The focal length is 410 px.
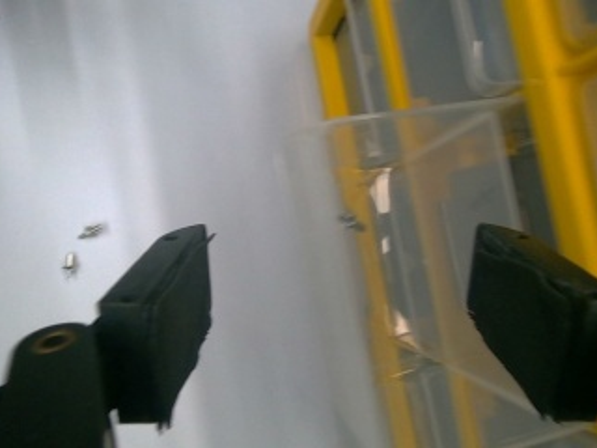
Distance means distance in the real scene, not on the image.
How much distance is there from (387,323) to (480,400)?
0.362ft

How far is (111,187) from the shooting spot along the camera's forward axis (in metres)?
0.303

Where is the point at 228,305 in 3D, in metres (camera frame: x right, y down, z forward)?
(-0.054, 0.063, 0.314)

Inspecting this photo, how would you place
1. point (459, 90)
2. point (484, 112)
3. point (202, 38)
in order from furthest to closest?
point (202, 38)
point (459, 90)
point (484, 112)

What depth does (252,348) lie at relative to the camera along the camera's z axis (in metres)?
0.315

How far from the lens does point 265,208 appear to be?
0.325 metres

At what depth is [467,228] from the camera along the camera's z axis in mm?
183

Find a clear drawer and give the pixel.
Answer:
(430,243)

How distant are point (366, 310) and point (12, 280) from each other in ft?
0.866

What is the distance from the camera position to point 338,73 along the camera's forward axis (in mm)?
319

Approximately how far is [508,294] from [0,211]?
1.073ft

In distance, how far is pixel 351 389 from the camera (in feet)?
1.074

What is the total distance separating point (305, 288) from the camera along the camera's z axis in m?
0.326

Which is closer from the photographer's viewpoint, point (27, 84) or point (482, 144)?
point (482, 144)

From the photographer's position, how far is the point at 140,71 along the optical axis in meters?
0.314

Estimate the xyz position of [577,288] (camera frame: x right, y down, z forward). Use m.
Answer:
(0.047, 0.011, 0.067)
